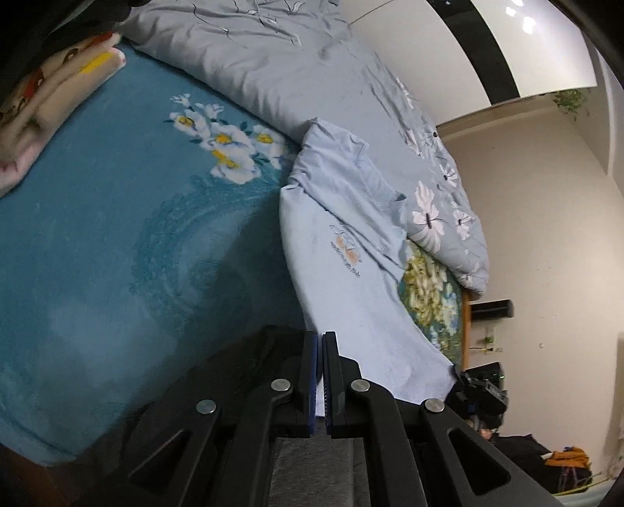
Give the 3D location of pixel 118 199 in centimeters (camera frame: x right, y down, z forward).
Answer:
(-21.6, -8.2, 18.9)

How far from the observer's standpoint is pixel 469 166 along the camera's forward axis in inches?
89.87

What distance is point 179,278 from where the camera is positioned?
0.231 m

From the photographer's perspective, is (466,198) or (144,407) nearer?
(144,407)

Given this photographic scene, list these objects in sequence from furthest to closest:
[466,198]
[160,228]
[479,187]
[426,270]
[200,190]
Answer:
1. [479,187]
2. [466,198]
3. [426,270]
4. [200,190]
5. [160,228]

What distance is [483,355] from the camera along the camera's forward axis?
5.266 feet

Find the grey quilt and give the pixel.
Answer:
[273, 59]

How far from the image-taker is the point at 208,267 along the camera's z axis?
257mm

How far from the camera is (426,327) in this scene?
62.1 cm

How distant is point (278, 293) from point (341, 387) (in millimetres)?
240

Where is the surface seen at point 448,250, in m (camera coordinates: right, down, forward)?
(0.446, -0.075, 0.707)

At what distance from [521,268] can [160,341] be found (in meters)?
2.462

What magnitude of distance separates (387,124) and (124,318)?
79.2cm

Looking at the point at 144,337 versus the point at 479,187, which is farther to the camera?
the point at 479,187

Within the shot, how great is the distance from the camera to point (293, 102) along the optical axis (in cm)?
34.3

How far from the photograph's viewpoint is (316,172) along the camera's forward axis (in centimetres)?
35.3

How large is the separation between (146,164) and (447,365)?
480 millimetres

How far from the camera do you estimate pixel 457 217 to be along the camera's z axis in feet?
2.877
